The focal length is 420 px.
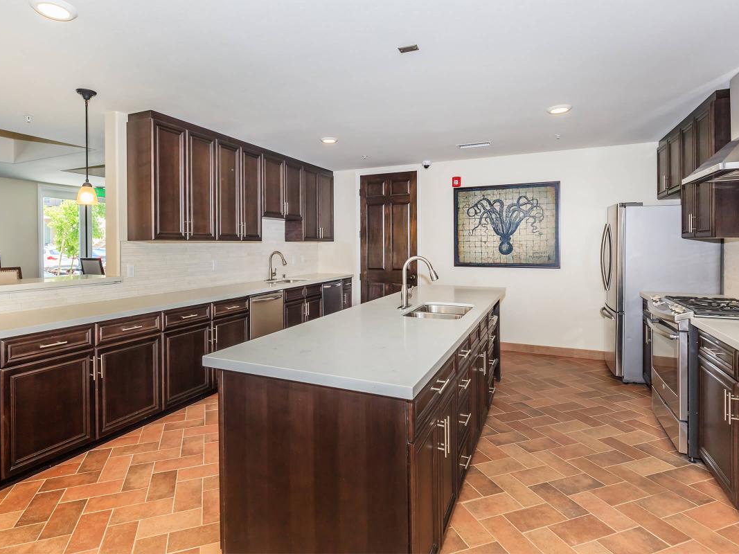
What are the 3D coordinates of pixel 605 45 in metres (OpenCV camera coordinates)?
(1.32, -1.29, 2.38)

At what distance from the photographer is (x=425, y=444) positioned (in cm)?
149

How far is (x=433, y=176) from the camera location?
5578 millimetres

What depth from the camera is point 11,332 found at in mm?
2244

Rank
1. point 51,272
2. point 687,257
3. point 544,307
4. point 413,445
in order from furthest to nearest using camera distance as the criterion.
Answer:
point 51,272, point 544,307, point 687,257, point 413,445

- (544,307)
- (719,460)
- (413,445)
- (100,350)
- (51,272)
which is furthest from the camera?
(51,272)

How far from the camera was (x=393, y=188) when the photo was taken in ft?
19.0

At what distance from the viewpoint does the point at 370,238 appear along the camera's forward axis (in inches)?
234

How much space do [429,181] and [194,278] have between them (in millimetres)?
3170

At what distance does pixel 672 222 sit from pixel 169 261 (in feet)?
15.0

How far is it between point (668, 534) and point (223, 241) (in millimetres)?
3834

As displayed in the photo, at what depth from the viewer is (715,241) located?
374 centimetres

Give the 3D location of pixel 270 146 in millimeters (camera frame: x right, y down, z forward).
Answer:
(-1103, -1449, 4657)

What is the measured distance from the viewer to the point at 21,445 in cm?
234

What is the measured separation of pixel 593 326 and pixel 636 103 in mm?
2529

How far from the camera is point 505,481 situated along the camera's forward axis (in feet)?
7.81

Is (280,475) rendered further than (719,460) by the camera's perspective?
No

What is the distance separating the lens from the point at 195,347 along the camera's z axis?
3.47 metres

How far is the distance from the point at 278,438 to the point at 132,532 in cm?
104

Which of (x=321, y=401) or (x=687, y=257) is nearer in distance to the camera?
(x=321, y=401)

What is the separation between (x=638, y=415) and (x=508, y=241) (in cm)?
245

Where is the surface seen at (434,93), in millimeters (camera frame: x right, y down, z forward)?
(470, -1335, 3071)

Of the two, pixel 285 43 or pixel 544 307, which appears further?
pixel 544 307
